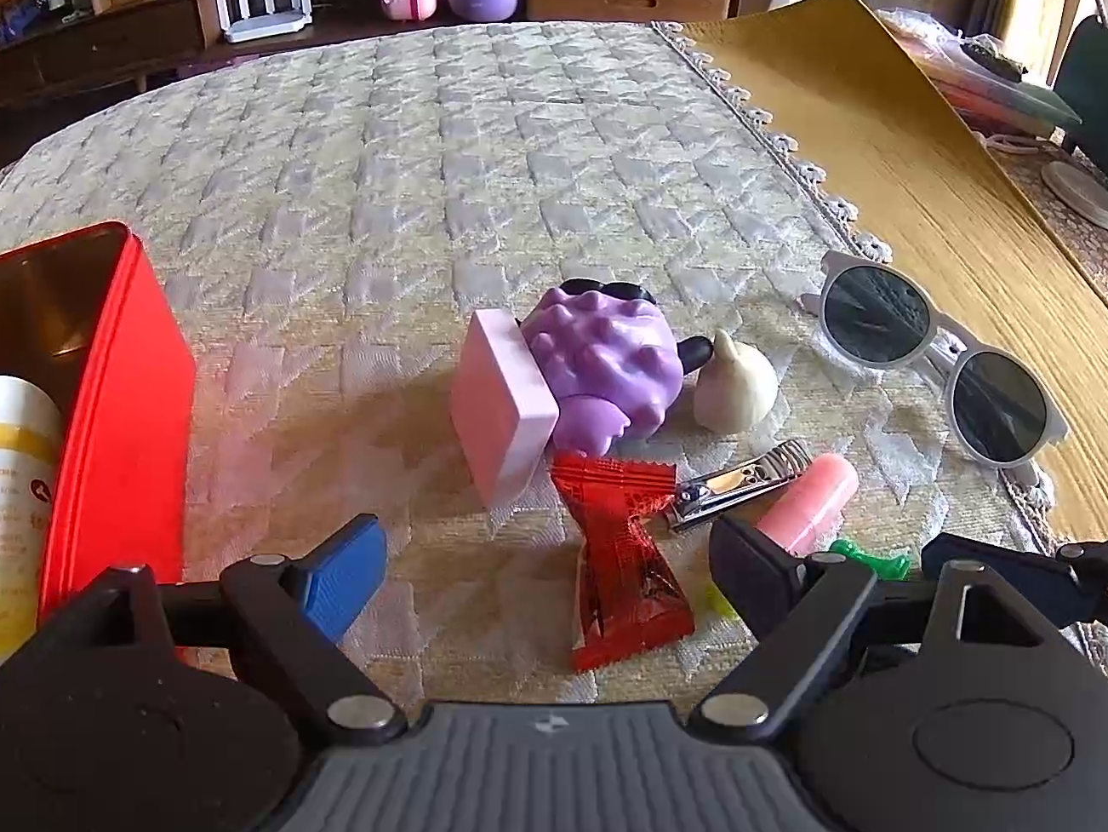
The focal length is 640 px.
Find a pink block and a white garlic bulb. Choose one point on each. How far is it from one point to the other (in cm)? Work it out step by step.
Pink block: pixel (501, 418), depth ≈ 16.6 cm
White garlic bulb: pixel (733, 385), depth ≈ 18.8 cm
Gap across the image ≈ 6.9 cm
Depth gap = 18.8 - 16.6 = 2.2 cm
Total distance = sqrt(gap across the image^2 + depth gap^2) = sqrt(6.9^2 + 2.2^2) = 7.2 cm
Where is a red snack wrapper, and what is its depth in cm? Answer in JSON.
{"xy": [625, 561], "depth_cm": 15.2}
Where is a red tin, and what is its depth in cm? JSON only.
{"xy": [123, 418], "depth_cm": 14.4}
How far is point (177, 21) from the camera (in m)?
1.260
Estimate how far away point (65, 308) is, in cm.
18.6
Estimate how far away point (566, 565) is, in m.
0.171
